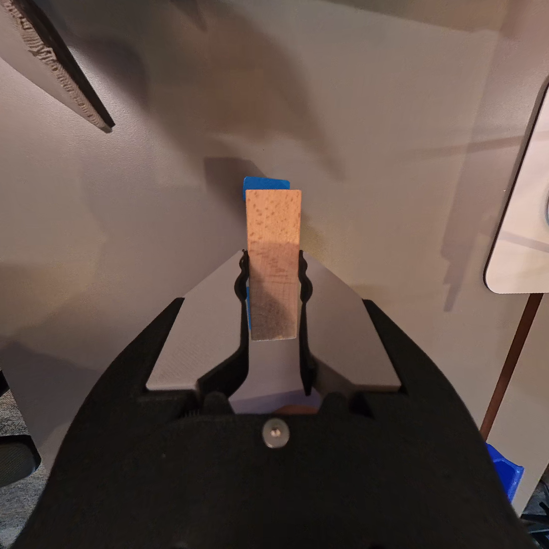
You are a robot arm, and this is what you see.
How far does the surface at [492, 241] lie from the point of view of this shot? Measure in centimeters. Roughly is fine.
25
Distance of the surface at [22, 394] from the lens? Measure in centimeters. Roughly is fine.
23
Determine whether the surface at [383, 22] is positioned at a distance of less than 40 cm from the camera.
yes
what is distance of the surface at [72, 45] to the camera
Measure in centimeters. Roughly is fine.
16
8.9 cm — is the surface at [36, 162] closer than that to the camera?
no
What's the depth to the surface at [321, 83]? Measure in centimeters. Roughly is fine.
19
